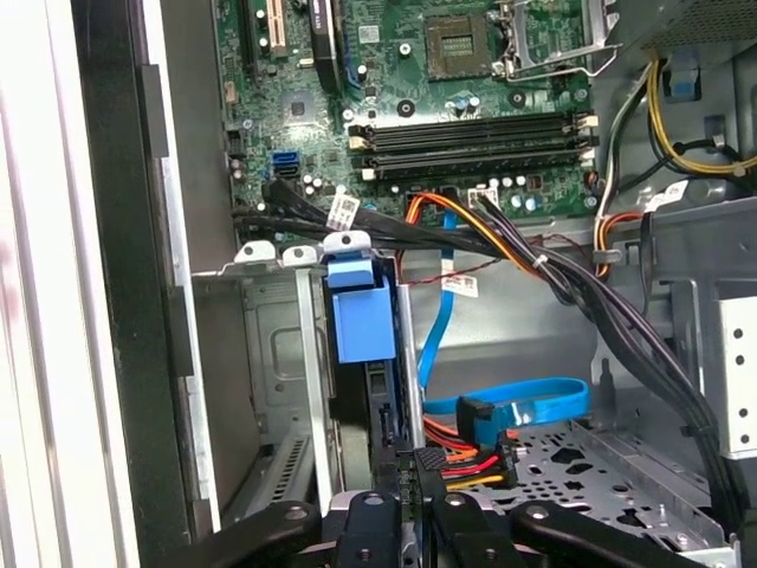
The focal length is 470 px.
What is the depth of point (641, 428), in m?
0.30
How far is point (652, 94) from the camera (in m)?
0.30
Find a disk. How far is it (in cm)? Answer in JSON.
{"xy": [361, 317], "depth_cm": 17.4}
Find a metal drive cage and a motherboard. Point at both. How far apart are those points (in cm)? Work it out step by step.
Metal drive cage: pixel (275, 356), depth ≈ 33.0 cm
Motherboard: pixel (473, 71), depth ≈ 31.2 cm
Difference in the image plane ≈ 23.6 cm
Depth difference = 33.0 − 31.2 = 1.8 cm
Straight-line distance = √(difference in the image plane² + depth difference²) = √(23.6² + 1.8²) = 23.7 cm
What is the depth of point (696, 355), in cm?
23.8
